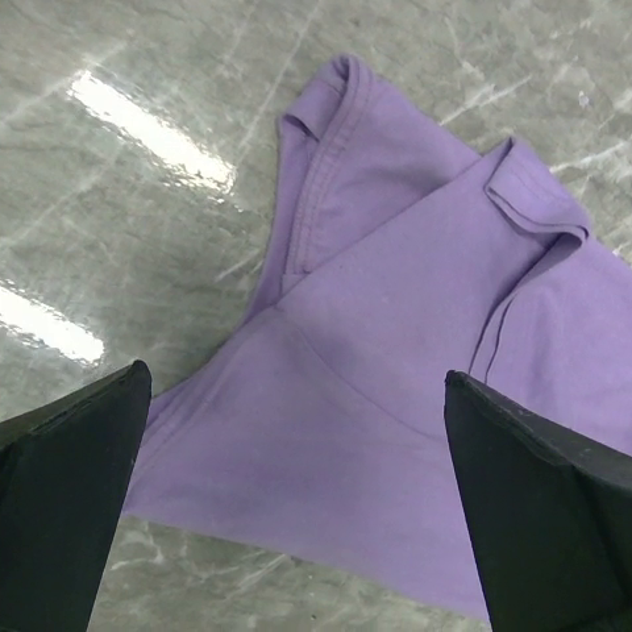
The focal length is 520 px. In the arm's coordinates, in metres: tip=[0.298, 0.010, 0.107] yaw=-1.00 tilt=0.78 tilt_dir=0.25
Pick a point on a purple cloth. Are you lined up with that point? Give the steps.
Purple cloth: pixel (424, 257)
Spot straight below the gripper: (243, 328)
Gap right in the picture ~ 0.086 m
Gap up in the picture ~ 0.033 m
Picture right, in the arm's axes = (cos(yaw), sin(yaw)) = (cos(-1.00), sin(-1.00)) = (0.540, -0.841)
Picture up, in the arm's axes = (-sin(yaw), cos(yaw)) = (0.841, 0.540)
Move = gap right * picture right + gap up * picture up = 0.086 * (0.540, -0.841) + 0.033 * (0.841, 0.540) = (0.074, -0.055) m
New position = tip + move = (0.298, 0.010) + (0.074, -0.055) = (0.372, -0.045) m
Distance to move = sqrt(0.074**2 + (-0.055)**2) = 0.092 m
Lined up (within 0.02 m)? 0.092 >= 0.02, so no
